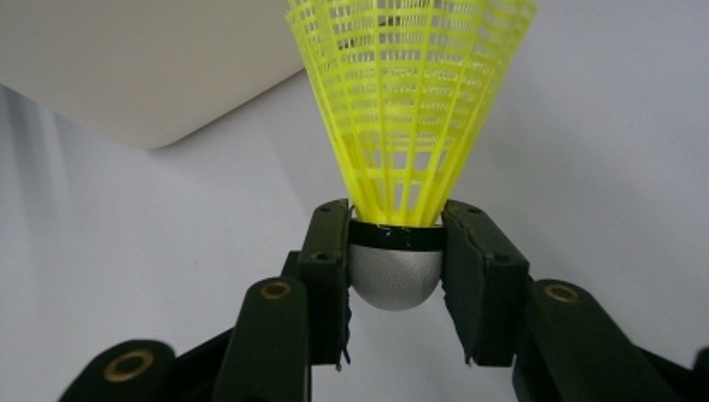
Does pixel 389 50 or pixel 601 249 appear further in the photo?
pixel 601 249

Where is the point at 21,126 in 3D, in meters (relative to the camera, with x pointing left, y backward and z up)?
(0.215, -0.243, 0.048)

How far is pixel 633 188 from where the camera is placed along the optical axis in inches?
6.00

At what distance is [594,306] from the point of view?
0.199 feet

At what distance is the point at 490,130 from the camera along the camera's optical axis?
17.4cm

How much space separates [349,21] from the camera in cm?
7.0

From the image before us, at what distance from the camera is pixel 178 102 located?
17.9 centimetres

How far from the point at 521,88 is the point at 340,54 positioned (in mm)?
137

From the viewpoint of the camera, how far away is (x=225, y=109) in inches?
7.73

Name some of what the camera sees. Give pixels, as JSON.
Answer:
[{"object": "yellow plastic mesh shuttlecock", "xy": [407, 106]}]

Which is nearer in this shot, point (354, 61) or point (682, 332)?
point (354, 61)

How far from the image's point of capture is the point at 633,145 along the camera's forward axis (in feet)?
0.518

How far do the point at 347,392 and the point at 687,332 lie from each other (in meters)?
0.127

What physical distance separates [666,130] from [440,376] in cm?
14.1

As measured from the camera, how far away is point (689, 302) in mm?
135

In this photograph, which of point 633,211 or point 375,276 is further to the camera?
point 633,211

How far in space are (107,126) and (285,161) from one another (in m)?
0.084

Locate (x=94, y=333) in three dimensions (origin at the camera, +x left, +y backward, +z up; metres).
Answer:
(0.127, -0.183, -0.065)
